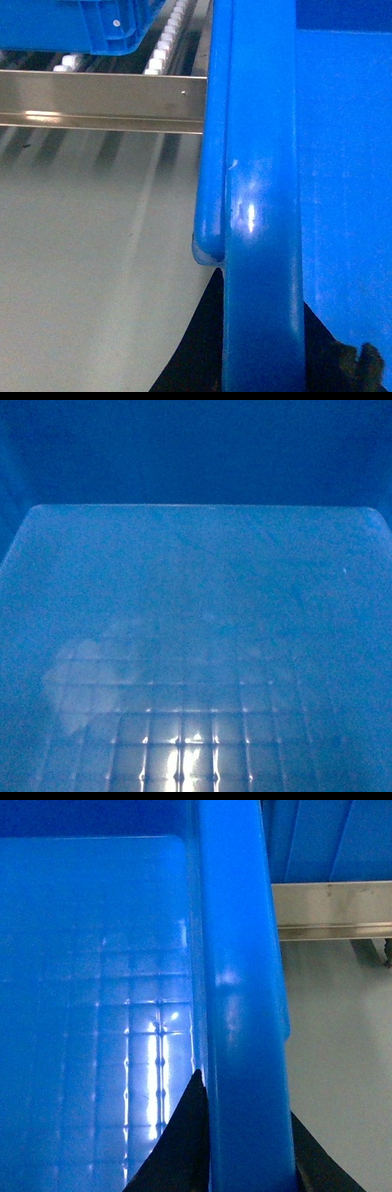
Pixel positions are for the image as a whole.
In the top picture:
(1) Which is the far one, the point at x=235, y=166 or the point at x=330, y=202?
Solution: the point at x=330, y=202
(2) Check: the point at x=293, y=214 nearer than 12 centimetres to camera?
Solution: yes
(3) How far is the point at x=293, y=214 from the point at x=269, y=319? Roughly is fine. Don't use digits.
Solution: two centimetres
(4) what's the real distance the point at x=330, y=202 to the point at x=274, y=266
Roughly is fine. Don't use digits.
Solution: eighteen centimetres
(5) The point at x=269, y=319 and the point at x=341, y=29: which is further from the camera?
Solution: the point at x=341, y=29
